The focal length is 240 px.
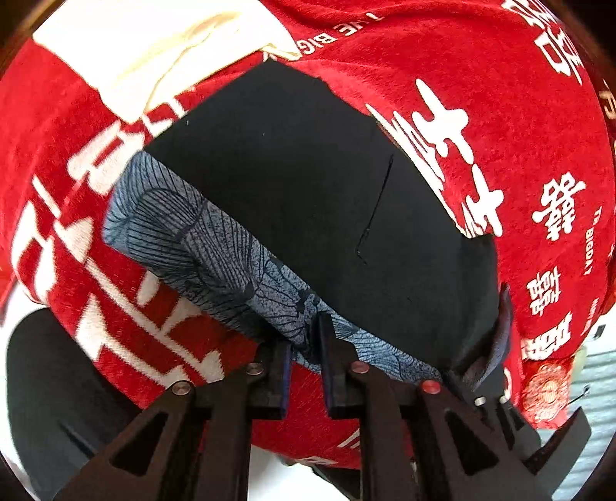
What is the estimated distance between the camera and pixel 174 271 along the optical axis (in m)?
0.099

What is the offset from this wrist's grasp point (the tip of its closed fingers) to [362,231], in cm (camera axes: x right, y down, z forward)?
(3.6, -5.3, 0.7)

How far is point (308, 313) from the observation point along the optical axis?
11.1 cm

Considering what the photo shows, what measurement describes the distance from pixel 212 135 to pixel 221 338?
10.6 centimetres

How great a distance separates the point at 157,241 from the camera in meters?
0.090

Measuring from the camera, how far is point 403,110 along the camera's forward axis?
31.1 cm

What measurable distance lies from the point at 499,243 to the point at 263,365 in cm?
57.8

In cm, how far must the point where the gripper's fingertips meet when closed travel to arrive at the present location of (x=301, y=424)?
8.0

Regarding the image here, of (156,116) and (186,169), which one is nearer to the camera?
(186,169)

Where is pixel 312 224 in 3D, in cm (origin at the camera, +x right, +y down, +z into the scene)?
(0.5, -1.9, 12.1)

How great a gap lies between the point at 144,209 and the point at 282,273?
0.231 ft

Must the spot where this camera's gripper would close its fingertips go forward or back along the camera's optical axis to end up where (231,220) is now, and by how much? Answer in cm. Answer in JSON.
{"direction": "back", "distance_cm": 3.0}

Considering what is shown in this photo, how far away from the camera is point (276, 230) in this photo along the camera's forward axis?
0.364 feet

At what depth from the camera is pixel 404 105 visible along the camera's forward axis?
0.308 metres

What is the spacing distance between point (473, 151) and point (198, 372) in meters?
0.496

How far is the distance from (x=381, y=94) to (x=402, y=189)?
0.834 feet

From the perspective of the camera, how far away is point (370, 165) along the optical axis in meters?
0.148

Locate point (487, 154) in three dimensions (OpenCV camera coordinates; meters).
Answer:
(0.343, -0.199, 0.305)

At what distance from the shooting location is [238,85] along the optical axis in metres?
0.112

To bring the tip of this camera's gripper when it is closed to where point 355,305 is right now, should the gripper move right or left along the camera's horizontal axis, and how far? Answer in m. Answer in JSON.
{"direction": "right", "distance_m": 0.030}

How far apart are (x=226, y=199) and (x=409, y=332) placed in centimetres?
14.2

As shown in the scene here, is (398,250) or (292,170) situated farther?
(398,250)

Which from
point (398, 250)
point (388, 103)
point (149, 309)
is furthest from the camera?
point (388, 103)

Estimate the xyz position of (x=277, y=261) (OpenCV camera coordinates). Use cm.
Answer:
(-1.1, -0.1, 10.9)

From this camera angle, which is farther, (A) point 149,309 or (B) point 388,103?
(B) point 388,103

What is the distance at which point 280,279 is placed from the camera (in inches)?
4.25

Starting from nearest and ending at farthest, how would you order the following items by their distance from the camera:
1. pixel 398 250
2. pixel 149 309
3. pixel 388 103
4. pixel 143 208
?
pixel 143 208, pixel 149 309, pixel 398 250, pixel 388 103
